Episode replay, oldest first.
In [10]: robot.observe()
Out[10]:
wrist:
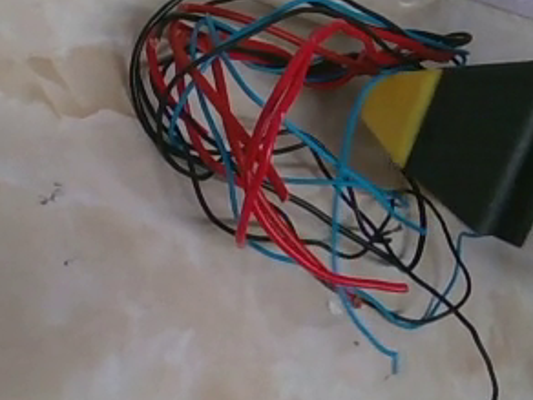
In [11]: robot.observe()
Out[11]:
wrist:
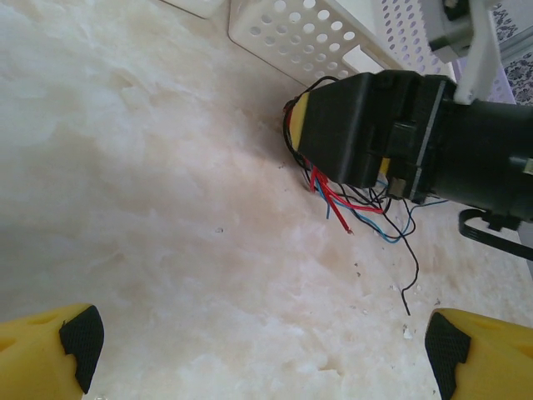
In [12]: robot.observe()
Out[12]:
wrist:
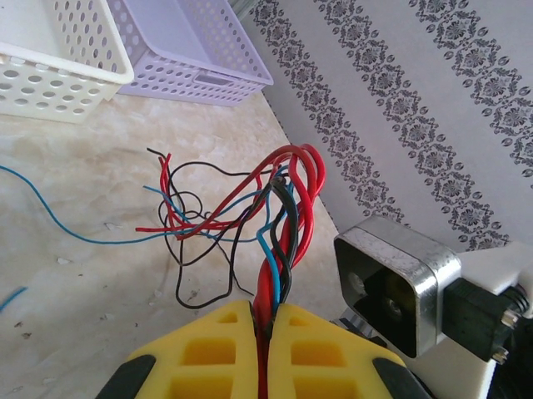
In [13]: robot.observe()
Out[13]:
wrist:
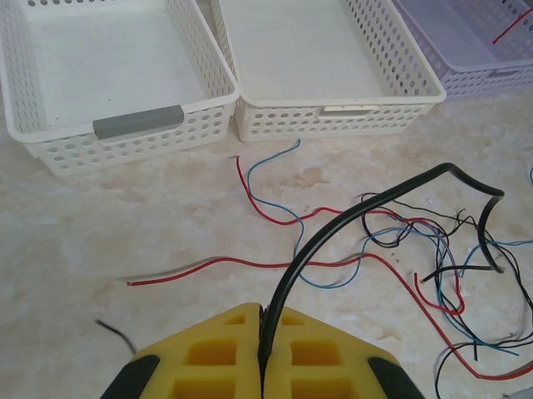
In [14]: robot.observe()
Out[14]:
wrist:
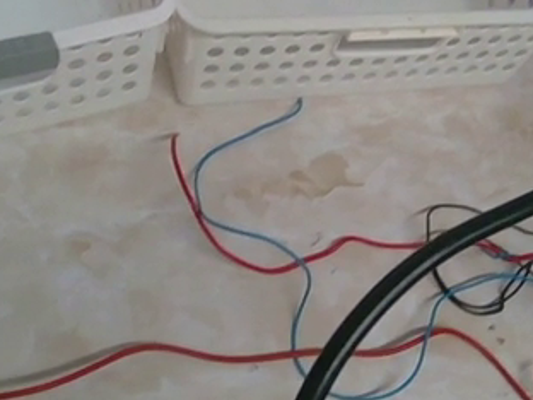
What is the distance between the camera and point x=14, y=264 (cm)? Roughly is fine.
roughly 34 centimetres
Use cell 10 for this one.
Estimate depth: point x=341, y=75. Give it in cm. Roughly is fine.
roughly 31 centimetres
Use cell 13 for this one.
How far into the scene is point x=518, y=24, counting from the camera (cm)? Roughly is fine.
roughly 55 centimetres
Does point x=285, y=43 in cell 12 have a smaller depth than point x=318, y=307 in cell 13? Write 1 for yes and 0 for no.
0
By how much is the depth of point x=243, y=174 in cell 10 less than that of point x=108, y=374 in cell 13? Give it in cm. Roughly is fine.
5 centimetres
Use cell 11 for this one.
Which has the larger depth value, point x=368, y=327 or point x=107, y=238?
point x=368, y=327
